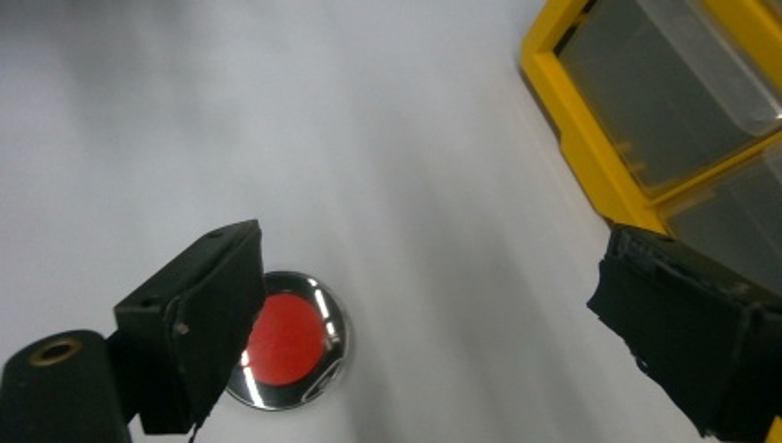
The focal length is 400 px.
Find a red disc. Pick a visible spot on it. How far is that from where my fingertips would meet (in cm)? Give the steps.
Where the fingertips would meet: pixel (421, 251), depth ≈ 11.2 cm
Red disc: pixel (286, 338), depth ≈ 18.4 cm
Ahead = object depth − fingertip depth = 18.4 − 11.2 = 7.2 cm
Right of the fingertips ≈ -5.6 cm
Down from the fingertips ≈ 4.5 cm
Straight-line distance = √(ahead² + right² + down²) = √(7.2² + (-5.6)² + 4.5²) = 10.2 cm
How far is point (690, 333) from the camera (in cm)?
6.9
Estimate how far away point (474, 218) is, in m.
0.237
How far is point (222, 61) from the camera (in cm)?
24.3
